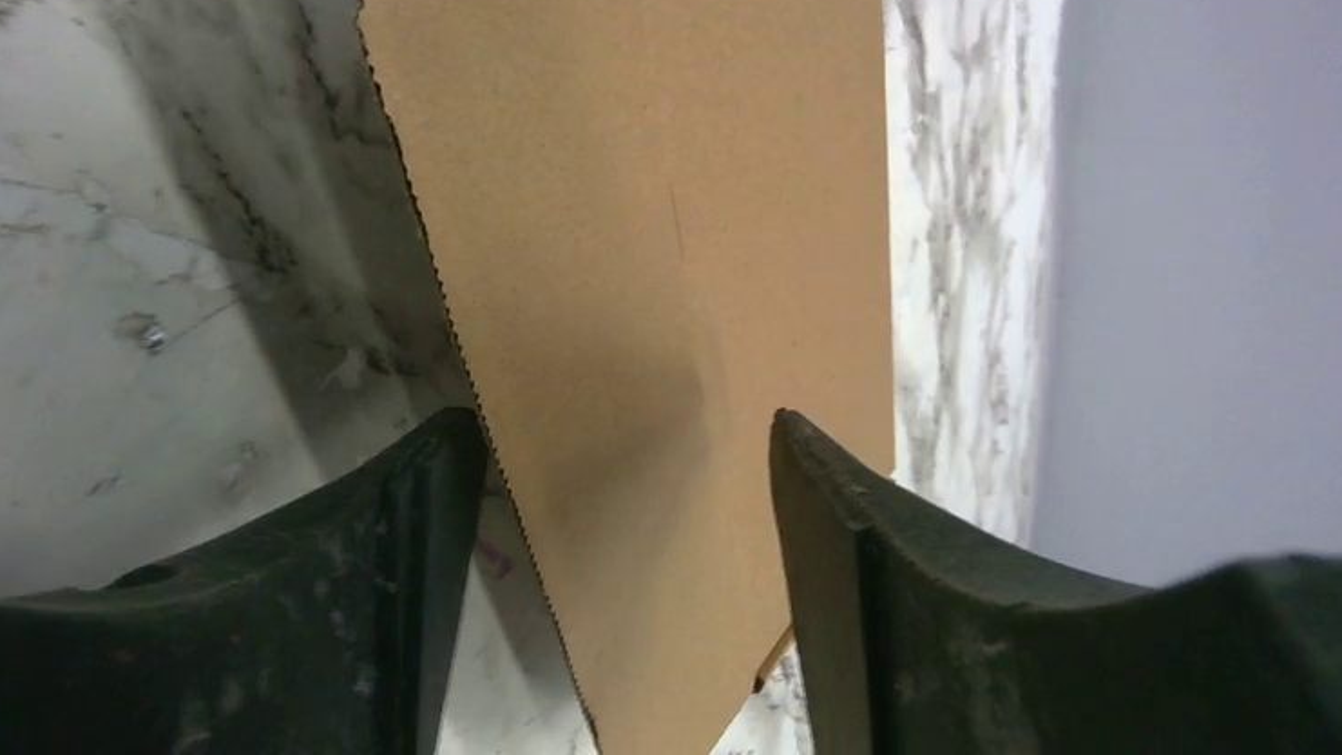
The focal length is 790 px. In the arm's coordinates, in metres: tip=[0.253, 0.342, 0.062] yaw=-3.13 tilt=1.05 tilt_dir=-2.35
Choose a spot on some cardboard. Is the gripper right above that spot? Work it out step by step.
Cardboard: at (627, 62)
Where the gripper would land: (623, 424)
Offset right in the image ~ -0.010 m
Offset up in the image ~ 0.064 m
Image right, in the arm's axes = (cos(yaw), sin(yaw)) = (cos(-3.13), sin(-3.13)) = (-1.000, -0.012)
Image up, in the arm's axes = (-sin(yaw), cos(yaw)) = (0.012, -1.000)
Move = offset right * image right + offset up * image up = -0.010 * (-1.000, -0.012) + 0.064 * (0.012, -1.000) = (0.011, -0.064) m
Target = tip + move = (0.253, 0.342) + (0.011, -0.064) = (0.264, 0.278) m
Length of the move = sqrt(0.011**2 + (-0.064)**2) = 0.065 m
Lined up (within 0.02 m)? 0.065 >= 0.02, so no
